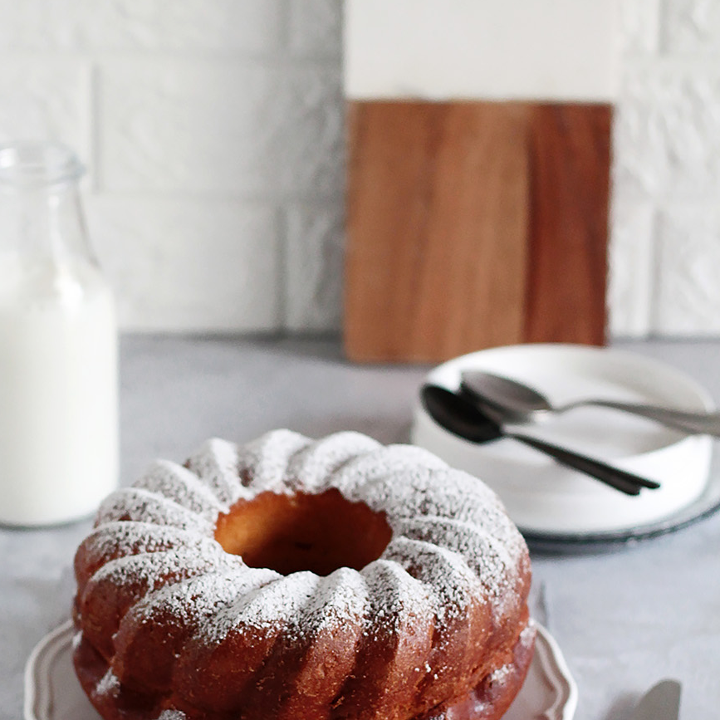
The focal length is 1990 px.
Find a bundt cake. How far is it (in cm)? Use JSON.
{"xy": [302, 617], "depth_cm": 91.0}
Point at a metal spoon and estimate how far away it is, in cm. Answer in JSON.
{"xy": [490, 431], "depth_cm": 128.6}
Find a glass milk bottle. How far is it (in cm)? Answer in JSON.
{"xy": [41, 341], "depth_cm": 122.9}
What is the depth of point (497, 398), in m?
1.34
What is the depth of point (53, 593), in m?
1.18
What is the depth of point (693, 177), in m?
1.67
